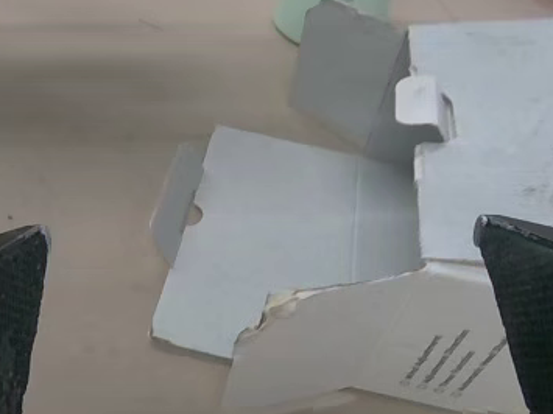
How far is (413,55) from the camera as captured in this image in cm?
27.9

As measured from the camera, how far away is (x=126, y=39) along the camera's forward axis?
15.71 inches

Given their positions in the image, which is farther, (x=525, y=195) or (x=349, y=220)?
(x=349, y=220)

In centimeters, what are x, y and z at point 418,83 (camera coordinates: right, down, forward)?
(5.7, -5.0, 25.0)

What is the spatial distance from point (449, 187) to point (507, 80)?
7.0 cm

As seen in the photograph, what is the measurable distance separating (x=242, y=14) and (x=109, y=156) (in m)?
0.177

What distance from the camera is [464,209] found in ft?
0.701

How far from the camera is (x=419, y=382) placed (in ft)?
0.816

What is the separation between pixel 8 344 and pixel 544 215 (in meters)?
0.182

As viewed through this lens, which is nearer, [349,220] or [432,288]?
[432,288]

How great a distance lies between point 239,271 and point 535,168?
13.3cm

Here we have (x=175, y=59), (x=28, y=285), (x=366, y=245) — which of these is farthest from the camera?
(x=175, y=59)

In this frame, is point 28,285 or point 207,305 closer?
point 28,285

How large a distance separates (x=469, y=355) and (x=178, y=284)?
0.125 meters

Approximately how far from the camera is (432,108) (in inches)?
9.43

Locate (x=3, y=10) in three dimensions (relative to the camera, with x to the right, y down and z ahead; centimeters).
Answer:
(-19.0, -13.8, 40.2)

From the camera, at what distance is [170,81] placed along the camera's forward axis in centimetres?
37.6

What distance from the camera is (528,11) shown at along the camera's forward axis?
510 mm

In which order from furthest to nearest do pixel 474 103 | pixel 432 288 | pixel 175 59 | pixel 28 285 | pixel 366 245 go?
pixel 175 59
pixel 366 245
pixel 474 103
pixel 432 288
pixel 28 285

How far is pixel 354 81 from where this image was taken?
1.094 feet

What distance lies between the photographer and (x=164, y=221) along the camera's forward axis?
11.76 inches

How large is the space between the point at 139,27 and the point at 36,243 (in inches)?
13.66

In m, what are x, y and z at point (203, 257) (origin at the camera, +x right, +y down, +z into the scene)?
(-0.035, 0.024, 0.288)
